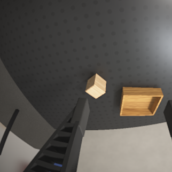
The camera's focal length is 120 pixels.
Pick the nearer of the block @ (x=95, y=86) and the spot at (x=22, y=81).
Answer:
The block @ (x=95, y=86) is closer.
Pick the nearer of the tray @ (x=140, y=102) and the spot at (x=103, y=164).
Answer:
The tray @ (x=140, y=102) is closer.
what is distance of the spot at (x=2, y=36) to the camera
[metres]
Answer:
Looks like 0.244 m.
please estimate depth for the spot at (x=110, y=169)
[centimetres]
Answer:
Roughly 53.8 cm from the viewpoint.
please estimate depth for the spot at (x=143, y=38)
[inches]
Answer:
Somewhere near 7.4 in.
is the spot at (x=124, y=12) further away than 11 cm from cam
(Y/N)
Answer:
Y
